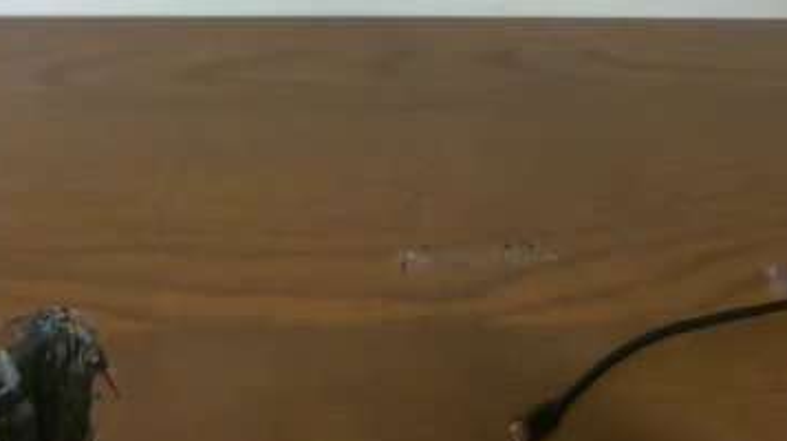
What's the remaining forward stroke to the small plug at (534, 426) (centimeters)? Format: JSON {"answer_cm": 13.3}
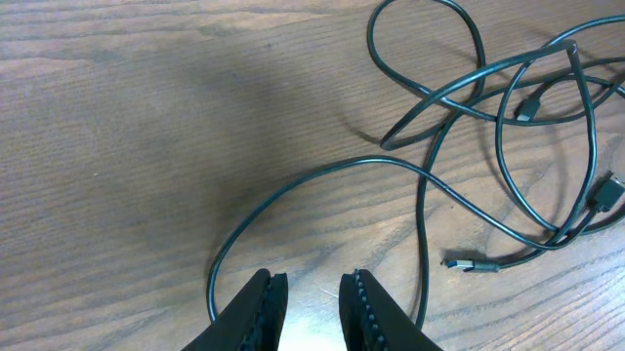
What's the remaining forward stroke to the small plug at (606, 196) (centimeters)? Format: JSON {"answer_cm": 14.8}
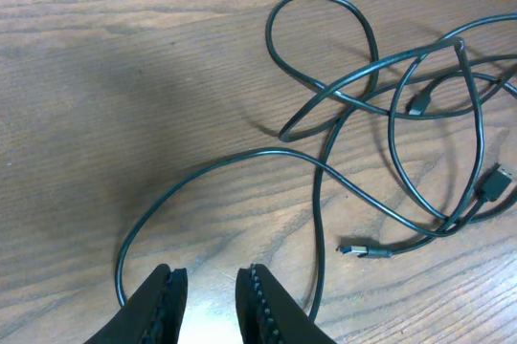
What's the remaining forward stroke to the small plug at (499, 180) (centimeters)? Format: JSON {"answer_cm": 16.2}
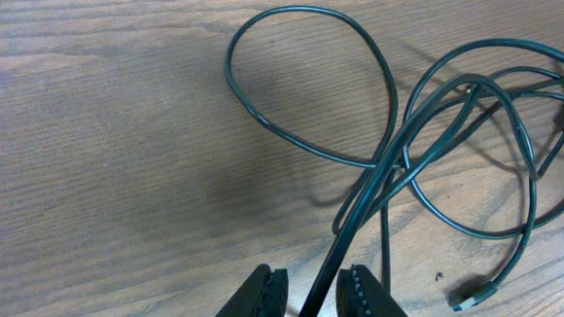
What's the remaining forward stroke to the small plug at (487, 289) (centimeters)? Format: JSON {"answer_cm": 9.5}
